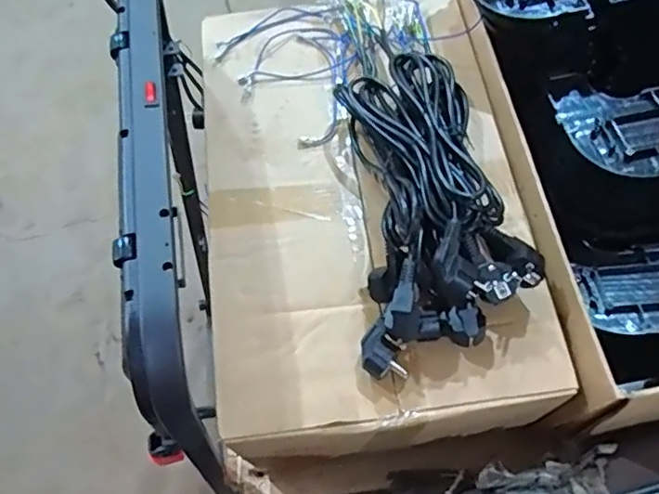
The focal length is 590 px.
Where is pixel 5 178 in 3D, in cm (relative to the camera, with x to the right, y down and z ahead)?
(-99.8, -21.0, 180.4)

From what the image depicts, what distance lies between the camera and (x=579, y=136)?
0.639 m

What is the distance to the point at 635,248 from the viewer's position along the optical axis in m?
0.672

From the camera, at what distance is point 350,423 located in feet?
1.777

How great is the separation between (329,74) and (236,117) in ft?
0.427

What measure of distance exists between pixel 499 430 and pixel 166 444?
36.4cm

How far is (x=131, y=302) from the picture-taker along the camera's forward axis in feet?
1.535

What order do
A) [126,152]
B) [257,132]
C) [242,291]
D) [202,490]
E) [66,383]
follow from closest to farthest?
[126,152], [242,291], [257,132], [202,490], [66,383]

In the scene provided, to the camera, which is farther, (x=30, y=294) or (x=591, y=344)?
(x=30, y=294)

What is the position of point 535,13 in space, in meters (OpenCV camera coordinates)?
(0.227, -0.258, 0.647)

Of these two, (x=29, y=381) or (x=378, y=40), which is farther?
(x=29, y=381)

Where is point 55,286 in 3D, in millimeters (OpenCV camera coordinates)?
(-768, 111, 1643)

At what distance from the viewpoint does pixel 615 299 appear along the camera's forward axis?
619 millimetres

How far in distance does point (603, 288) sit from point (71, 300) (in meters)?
1.427

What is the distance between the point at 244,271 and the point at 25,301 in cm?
127.2

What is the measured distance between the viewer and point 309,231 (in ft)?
2.127

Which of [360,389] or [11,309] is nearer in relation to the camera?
[360,389]

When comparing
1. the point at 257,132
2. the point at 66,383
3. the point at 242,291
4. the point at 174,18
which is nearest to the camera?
the point at 242,291

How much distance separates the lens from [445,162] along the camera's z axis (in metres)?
0.589

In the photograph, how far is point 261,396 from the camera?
55.8 cm

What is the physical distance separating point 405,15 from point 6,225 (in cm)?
142.3

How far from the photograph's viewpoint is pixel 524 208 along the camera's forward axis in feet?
2.068

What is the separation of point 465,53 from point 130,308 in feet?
1.616
